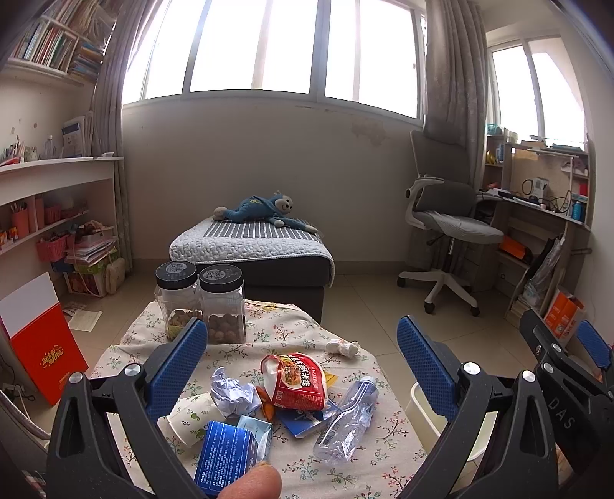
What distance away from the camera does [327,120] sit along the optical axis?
47.61 inches

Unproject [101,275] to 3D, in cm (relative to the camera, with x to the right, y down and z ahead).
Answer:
(-107.8, 11.6, 93.1)

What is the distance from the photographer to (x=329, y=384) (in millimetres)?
374

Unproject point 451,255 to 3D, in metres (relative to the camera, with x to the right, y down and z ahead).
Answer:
(0.903, 0.009, 1.232)

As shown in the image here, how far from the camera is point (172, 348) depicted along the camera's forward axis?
0.08 metres

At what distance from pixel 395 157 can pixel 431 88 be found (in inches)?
24.07

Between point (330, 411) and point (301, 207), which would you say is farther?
point (301, 207)

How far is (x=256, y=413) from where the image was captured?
32.6cm

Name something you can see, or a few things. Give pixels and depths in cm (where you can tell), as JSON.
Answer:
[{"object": "grey office chair", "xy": [444, 230], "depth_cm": 100.0}, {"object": "floral cloth", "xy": [284, 327], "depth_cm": 56.2}, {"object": "red snack bag", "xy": [294, 380], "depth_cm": 33.2}, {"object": "small white wad", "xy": [344, 347], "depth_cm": 46.9}, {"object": "red box", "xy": [42, 341]}, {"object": "paper cup", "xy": [187, 415], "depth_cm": 24.9}]

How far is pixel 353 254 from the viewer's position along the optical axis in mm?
1525

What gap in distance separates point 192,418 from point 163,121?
1437 mm

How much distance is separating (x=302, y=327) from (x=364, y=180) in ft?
3.57

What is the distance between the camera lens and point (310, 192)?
1.34 meters

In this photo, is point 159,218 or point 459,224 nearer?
point 459,224

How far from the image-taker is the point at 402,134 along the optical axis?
4.240 feet

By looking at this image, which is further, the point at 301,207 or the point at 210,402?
the point at 301,207

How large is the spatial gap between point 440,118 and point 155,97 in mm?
1834

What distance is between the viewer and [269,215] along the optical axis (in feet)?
3.48
